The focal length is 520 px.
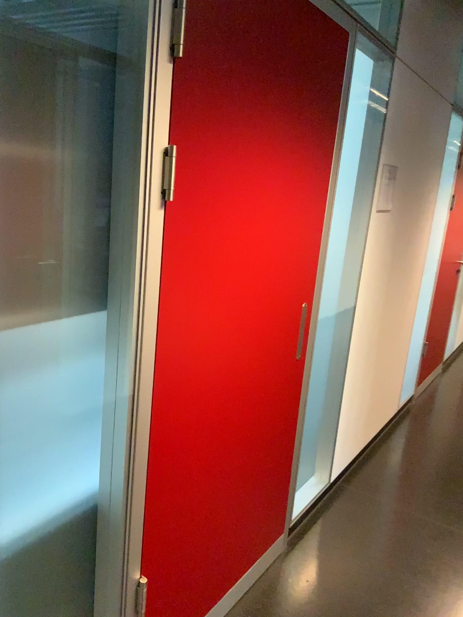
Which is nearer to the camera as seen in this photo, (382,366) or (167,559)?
(167,559)

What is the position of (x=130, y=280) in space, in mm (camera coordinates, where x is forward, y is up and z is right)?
(1188, 64, -231)

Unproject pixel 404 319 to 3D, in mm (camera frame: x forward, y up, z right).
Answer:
(3433, -74, 1140)

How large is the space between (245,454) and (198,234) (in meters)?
0.88

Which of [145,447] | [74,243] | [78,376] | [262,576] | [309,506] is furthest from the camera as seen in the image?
[309,506]

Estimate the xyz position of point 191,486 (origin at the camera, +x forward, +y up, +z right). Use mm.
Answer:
(1576, -535, -120)

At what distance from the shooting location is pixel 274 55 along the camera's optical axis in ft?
4.80

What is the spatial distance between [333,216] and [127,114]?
1345 mm

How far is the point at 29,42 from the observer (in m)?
0.95

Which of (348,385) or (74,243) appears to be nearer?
(74,243)

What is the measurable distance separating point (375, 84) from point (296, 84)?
2.93ft

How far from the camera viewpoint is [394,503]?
9.02 ft

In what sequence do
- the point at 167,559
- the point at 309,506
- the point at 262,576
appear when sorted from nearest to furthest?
the point at 167,559 < the point at 262,576 < the point at 309,506

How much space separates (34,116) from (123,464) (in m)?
0.82

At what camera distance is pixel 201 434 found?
1566mm

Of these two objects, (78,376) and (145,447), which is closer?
(78,376)

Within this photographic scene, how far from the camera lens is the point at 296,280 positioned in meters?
1.90

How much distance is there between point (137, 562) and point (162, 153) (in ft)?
3.41

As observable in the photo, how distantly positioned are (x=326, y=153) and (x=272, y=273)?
1.69ft

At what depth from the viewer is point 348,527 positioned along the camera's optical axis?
2.50m

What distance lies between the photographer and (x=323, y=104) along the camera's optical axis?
5.86ft

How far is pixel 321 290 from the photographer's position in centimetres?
223

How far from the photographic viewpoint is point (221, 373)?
1.58 meters
